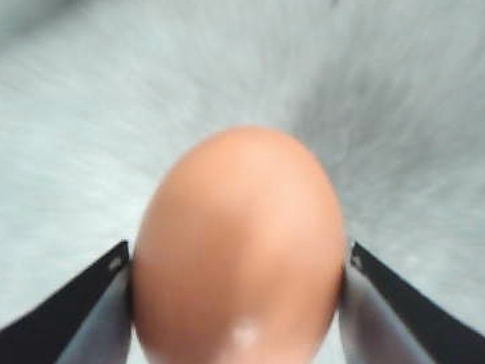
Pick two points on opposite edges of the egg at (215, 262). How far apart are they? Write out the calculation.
True size ~ 4.0 cm
Opposite edges: (137, 236), (336, 302)
Size in the image = sqrt((336 - 137)**2 + (302 - 236)**2) = 210 px
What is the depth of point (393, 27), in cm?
18.4
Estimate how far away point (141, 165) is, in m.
0.195
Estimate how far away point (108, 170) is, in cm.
19.7
